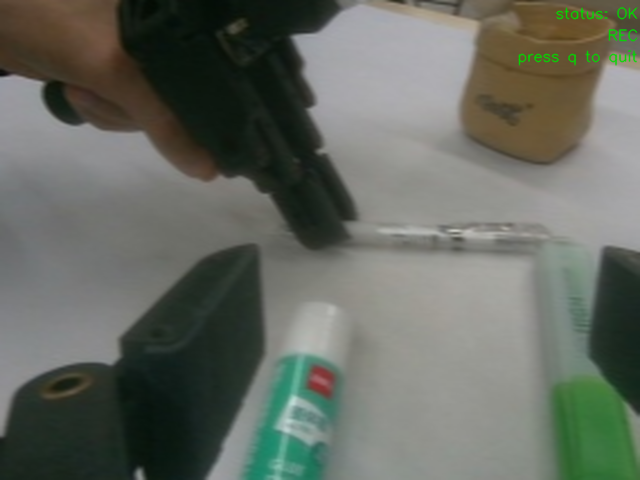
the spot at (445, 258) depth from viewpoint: 24.0 cm
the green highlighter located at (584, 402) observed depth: 15.4 cm
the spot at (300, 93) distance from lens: 23.8 cm
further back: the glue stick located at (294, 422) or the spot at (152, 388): the glue stick located at (294, 422)
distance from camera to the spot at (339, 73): 43.8 cm
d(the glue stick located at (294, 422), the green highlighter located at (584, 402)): 9.7 cm
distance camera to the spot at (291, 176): 21.6 cm
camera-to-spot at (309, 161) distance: 24.3 cm
